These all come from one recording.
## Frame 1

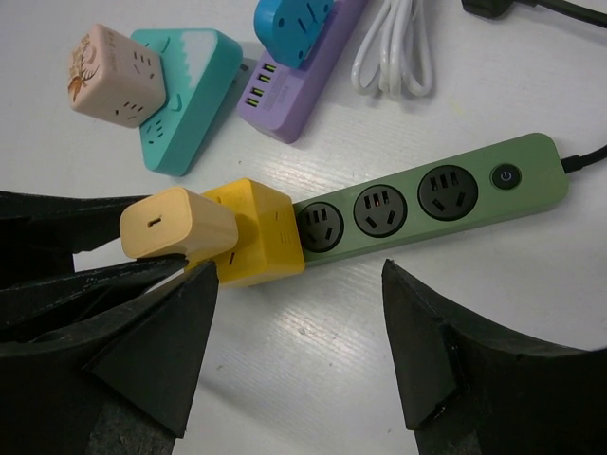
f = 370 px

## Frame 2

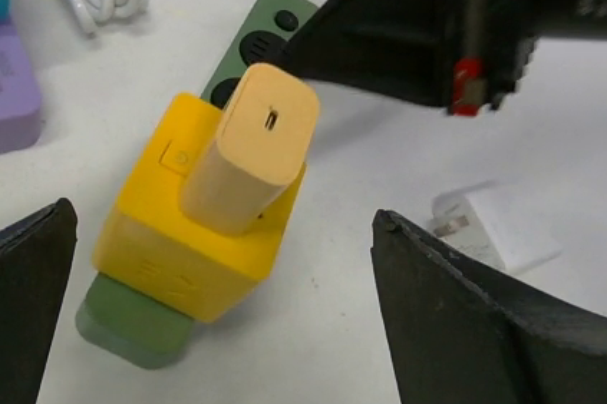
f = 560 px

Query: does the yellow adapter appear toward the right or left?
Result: Left
